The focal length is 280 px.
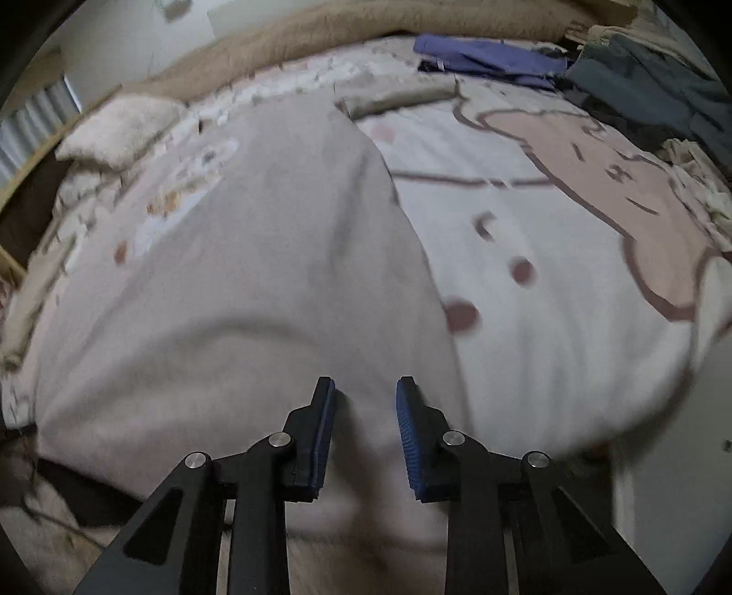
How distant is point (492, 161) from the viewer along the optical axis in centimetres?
20.2

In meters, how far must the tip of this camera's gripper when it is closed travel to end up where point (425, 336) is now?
0.036

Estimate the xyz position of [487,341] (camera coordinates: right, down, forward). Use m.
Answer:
(0.055, 0.013, 0.123)

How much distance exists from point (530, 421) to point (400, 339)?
7.2 centimetres

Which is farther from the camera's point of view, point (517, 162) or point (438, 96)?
point (438, 96)

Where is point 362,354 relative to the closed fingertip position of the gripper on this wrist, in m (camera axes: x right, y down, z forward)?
(-0.004, -0.018, 0.002)

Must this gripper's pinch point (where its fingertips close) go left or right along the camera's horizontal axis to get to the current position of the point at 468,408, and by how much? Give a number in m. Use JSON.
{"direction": "right", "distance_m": 0.042}

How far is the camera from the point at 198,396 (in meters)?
0.132

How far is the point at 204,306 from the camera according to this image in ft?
0.539

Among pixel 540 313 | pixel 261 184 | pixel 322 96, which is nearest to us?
pixel 540 313

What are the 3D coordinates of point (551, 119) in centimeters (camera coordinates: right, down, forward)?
(23.6, -25.1, 24.2)

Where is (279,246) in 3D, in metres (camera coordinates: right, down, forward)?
(-0.061, -0.046, 0.182)

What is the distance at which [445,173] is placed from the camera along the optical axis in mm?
199

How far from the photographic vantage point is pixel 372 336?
13.5 cm

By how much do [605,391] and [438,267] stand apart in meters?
0.113

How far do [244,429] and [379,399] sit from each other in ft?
0.220

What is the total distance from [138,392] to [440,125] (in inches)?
14.36

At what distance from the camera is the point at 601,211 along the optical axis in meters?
0.151

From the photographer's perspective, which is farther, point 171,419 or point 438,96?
point 438,96

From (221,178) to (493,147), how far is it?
0.974 ft

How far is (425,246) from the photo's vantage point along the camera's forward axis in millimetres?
161

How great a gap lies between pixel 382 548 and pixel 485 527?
0.237 ft

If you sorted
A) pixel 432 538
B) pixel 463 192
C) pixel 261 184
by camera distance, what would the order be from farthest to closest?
pixel 261 184, pixel 463 192, pixel 432 538

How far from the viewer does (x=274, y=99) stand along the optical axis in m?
0.423

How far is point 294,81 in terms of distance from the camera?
0.484 m

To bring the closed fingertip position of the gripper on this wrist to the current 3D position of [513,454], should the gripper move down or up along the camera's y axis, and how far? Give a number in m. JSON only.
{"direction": "down", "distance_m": 0.024}

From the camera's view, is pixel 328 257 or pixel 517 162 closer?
pixel 328 257
